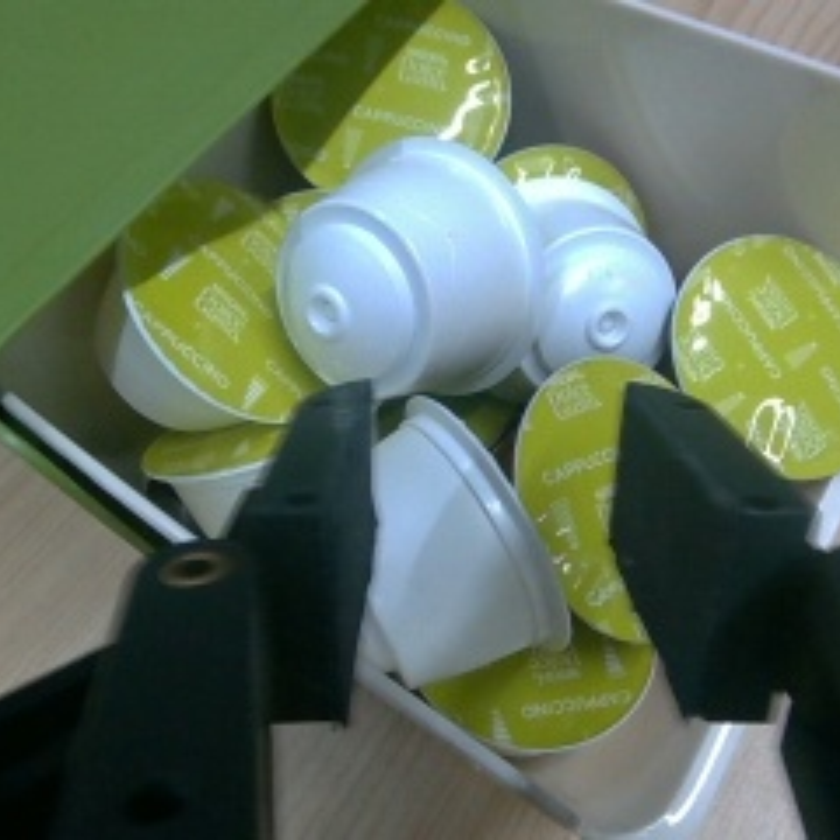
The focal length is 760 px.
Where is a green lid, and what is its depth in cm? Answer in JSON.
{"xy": [404, 78], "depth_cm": 16.9}
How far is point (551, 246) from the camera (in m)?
0.15
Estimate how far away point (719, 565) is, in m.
0.07
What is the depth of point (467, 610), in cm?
12.2
